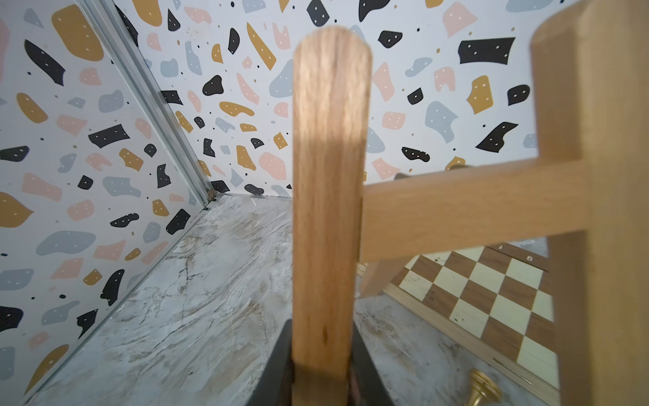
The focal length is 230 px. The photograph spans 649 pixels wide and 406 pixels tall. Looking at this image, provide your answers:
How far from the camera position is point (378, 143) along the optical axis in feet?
1.168

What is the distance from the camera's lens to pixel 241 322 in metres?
0.277

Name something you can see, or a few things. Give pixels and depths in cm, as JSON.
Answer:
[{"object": "small brass knob", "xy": [482, 390], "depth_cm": 18.2}, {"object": "crossbar", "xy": [474, 210], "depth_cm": 6.0}]

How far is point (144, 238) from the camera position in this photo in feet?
1.407

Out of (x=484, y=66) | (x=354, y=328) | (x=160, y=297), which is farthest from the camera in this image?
(x=160, y=297)

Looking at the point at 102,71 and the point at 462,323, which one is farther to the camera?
the point at 102,71

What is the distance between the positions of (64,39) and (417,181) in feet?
1.689

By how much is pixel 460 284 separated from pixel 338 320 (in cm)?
22.6

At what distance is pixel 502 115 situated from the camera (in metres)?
0.287

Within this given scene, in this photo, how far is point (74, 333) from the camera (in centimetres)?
34.5

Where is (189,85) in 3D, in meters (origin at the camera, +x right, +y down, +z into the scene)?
(-0.225, -0.188, 0.394)

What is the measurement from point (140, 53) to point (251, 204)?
30.1cm

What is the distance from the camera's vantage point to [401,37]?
0.272 m

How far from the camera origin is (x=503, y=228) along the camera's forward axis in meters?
0.061

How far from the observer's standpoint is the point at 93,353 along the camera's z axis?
0.282 meters

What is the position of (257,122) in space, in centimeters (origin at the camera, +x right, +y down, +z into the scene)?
(-10.9, -12.9, 39.7)

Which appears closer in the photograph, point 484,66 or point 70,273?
point 484,66

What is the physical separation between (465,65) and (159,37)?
445mm
